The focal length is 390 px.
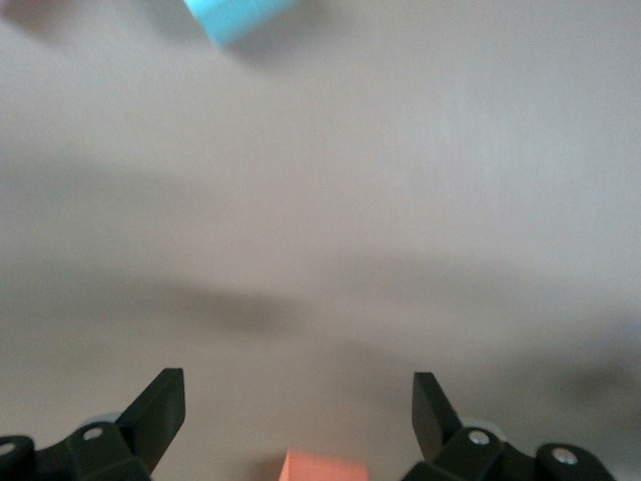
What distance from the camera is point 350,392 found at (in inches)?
11.05

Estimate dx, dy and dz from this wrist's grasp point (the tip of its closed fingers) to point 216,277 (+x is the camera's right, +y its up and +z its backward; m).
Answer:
(-0.060, 0.041, -0.092)

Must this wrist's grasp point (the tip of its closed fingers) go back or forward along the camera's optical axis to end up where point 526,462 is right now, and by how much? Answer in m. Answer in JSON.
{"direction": "back", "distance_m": 0.063}

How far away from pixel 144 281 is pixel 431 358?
206 mm

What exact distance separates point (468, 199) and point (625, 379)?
200 mm

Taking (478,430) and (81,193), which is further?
(81,193)

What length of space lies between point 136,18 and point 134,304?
17.4cm

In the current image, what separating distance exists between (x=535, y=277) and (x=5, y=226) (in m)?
0.353

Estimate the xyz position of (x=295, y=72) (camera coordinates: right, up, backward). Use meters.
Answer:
(-0.017, 0.104, -0.233)

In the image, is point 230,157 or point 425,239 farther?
point 425,239

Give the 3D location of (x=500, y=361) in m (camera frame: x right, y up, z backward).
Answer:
(0.132, -0.087, -0.289)

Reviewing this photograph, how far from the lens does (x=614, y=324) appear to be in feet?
0.954

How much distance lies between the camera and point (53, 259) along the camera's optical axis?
0.806 feet

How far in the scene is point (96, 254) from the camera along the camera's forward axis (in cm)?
24.7

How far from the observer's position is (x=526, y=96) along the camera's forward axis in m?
0.249

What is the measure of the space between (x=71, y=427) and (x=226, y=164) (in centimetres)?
21.5

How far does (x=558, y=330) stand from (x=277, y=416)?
8.55 inches

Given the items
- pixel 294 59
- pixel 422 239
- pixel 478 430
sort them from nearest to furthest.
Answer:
1. pixel 478 430
2. pixel 294 59
3. pixel 422 239

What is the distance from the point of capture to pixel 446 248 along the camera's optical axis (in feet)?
0.871

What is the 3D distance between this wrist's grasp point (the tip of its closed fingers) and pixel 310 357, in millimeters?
109

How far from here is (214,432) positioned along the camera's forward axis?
0.278 m

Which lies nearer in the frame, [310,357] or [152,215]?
[152,215]

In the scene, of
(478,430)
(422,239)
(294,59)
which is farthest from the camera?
(422,239)

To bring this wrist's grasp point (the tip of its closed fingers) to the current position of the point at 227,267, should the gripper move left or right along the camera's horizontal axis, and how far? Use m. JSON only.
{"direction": "left", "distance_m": 0.053}

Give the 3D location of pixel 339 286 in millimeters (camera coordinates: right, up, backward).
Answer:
(10, -28, -264)

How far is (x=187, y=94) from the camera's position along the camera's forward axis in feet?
0.761

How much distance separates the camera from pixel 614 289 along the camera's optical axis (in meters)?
0.284
